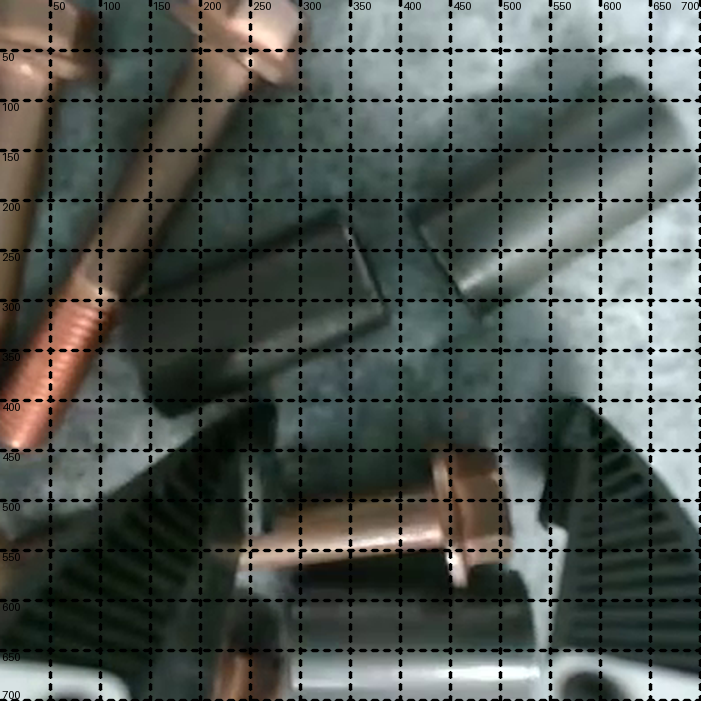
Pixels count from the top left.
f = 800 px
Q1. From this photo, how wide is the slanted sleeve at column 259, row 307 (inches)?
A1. The slanted sleeve at column 259, row 307 is approximately 0.6 inches in width.

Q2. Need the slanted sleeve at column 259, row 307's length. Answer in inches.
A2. The longest side of the slanted sleeve at column 259, row 307 is approximately 1.3 inches.

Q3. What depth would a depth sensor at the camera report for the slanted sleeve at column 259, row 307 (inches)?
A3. The distance between the lens and the slanted sleeve at column 259, row 307 is 4.0 inches.

